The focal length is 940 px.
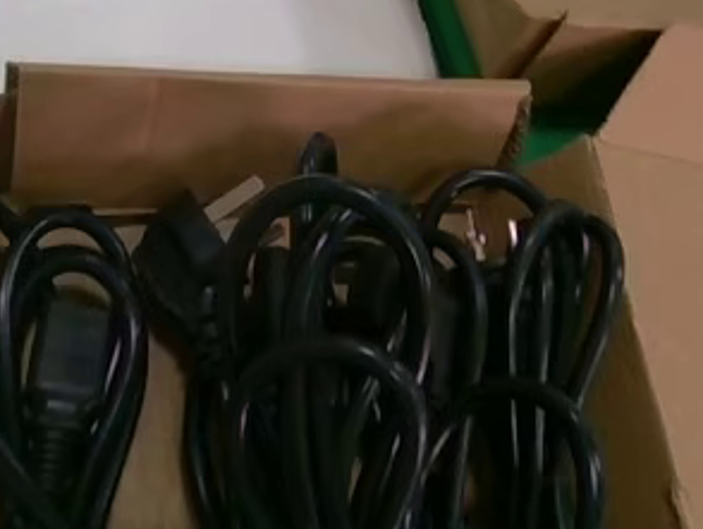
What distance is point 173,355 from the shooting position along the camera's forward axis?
30.4 cm

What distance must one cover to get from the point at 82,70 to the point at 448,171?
0.138 metres

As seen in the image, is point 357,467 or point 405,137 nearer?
point 357,467

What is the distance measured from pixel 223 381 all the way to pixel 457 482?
0.074 m

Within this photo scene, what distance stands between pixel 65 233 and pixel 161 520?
0.097m

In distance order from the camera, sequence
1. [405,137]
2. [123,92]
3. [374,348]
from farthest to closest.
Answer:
1. [405,137]
2. [123,92]
3. [374,348]

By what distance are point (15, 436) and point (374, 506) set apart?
99 millimetres

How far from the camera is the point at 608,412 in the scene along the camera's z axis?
328mm

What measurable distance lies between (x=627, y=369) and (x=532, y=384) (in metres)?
0.058

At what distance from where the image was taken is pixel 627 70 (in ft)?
1.233

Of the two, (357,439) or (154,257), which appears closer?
(357,439)

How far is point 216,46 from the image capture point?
14.15 inches

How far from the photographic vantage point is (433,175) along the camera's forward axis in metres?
0.342

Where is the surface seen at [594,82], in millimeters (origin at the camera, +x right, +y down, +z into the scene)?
(95, -72, 378)

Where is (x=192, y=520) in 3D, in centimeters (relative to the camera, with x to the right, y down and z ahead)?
(-4.9, 7.8, 28.7)

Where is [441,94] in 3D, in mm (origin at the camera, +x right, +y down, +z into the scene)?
(29, -57, 315)

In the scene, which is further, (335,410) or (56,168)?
(56,168)

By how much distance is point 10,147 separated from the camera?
277mm

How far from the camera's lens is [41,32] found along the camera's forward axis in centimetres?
33.8

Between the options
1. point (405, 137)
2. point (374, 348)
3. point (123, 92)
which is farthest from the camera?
point (405, 137)

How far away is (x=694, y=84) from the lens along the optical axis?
1.185 feet

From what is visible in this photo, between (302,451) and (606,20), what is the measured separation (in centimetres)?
20.6

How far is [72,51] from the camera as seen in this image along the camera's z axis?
1.112ft
